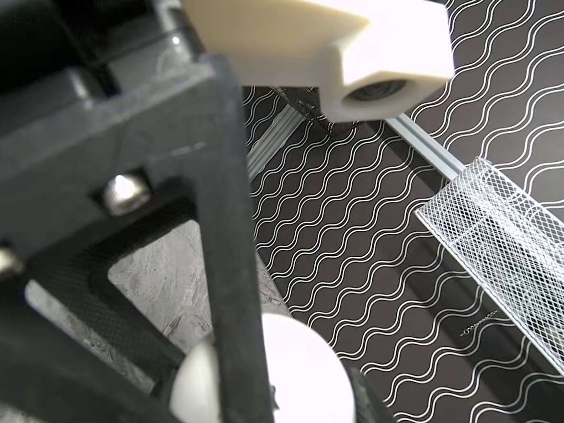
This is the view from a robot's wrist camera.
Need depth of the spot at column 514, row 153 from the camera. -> 54.8 cm.
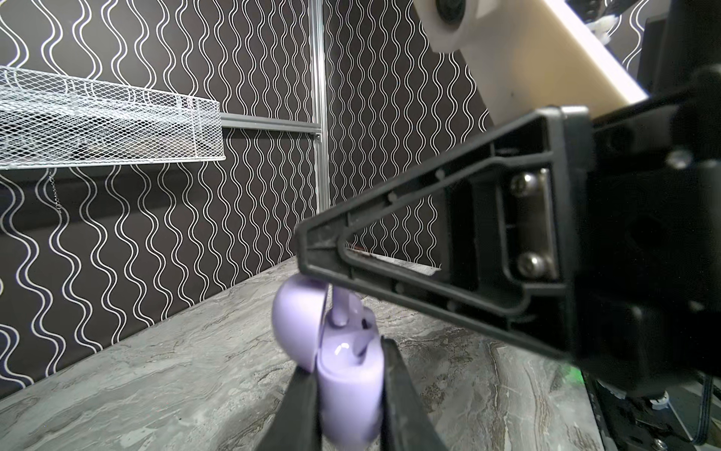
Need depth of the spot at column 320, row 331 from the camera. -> 7.2 cm.
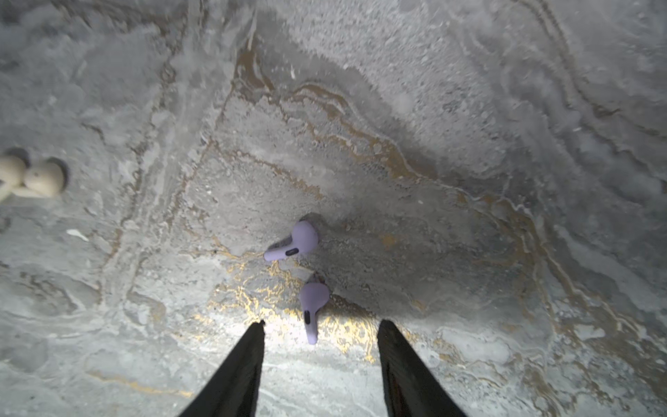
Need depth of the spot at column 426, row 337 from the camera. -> 13.4 cm.
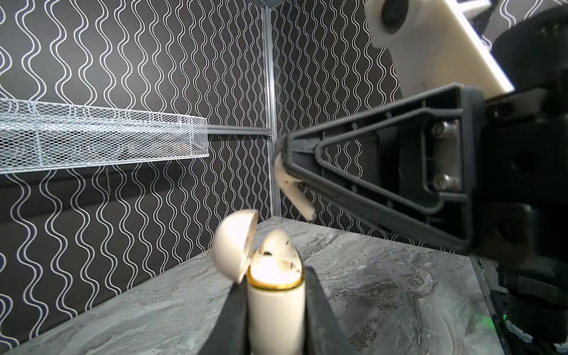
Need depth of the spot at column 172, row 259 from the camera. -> 63.3 cm.
